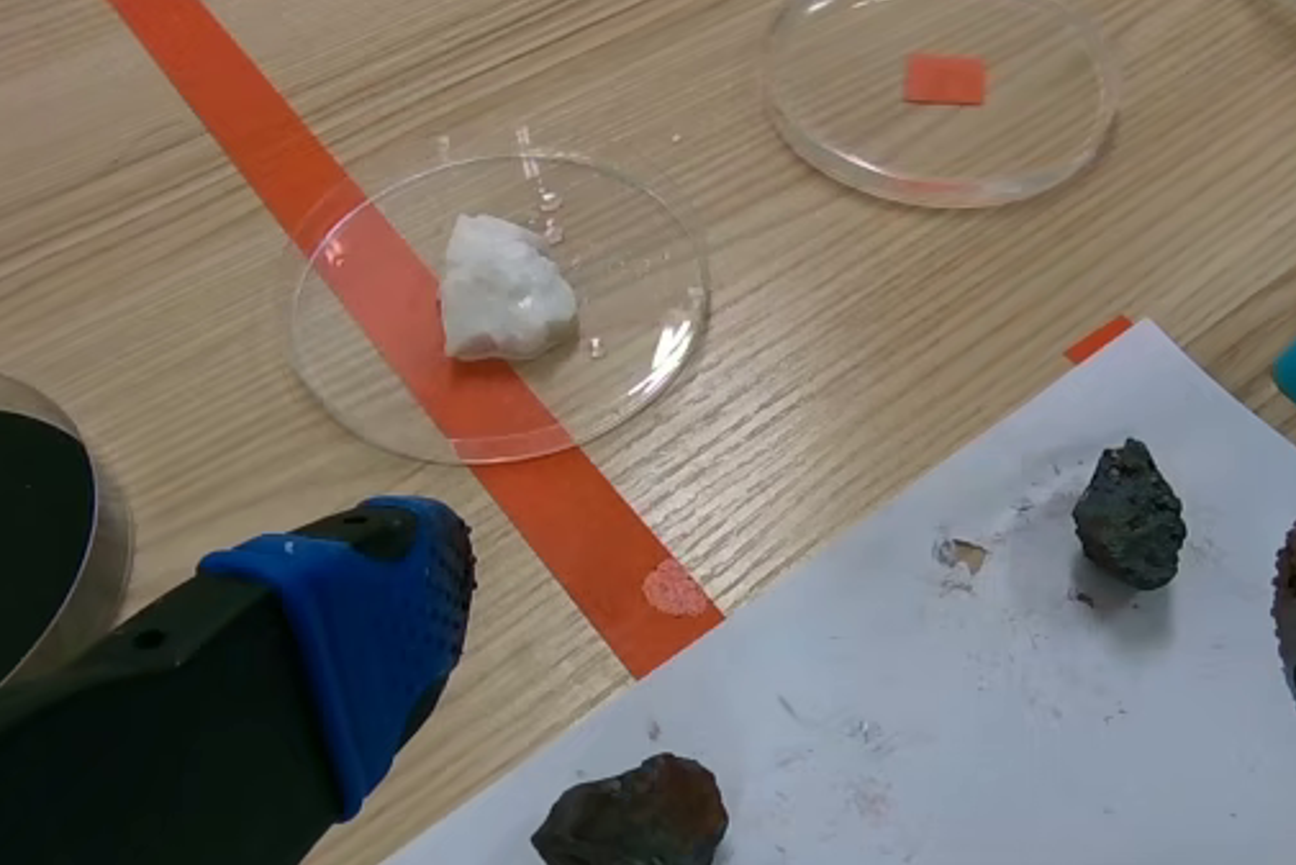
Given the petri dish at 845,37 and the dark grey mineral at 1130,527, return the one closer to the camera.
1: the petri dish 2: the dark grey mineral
2: the dark grey mineral
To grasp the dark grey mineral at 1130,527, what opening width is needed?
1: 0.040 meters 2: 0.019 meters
2: 0.019 meters
